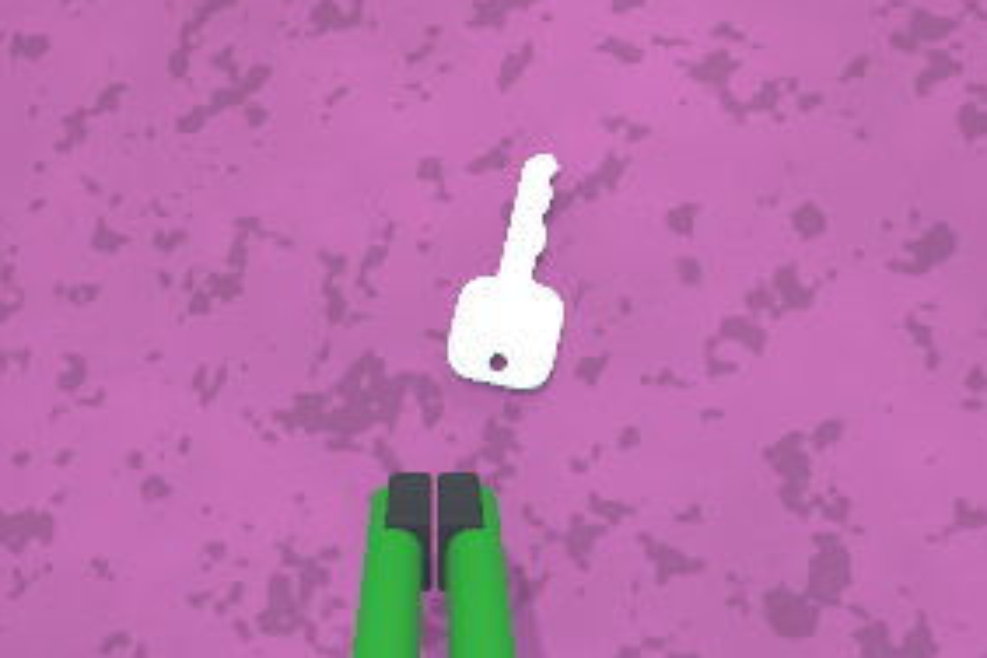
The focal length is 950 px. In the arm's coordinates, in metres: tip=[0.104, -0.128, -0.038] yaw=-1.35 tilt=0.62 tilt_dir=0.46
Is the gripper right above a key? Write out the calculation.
Key: pixel (512, 299)
Going straight down, the gripper lands at: (455, 514)
Gap right in the image ≈ 0.013 m
Gap up in the image ≈ 0.046 m
Image right, in the arm's axes = (cos(yaw), sin(yaw)) = (cos(-1.35), sin(-1.35)) = (0.219, -0.976)
Image up, in the arm's axes = (-sin(yaw), cos(yaw)) = (0.976, 0.219)
Move = gap right × image right + gap up × image up = 0.013 × (0.219, -0.976) + 0.046 × (0.976, 0.219) = (0.048, -0.003) m
Goal = tip + move = (0.104, -0.128) + (0.048, -0.003) = (0.152, -0.131) m
Distance to move = √(0.048² + (-0.003)²) = 0.048 m
Lined up (within 0.02 m)? 0.048 ≥ 0.02, so no
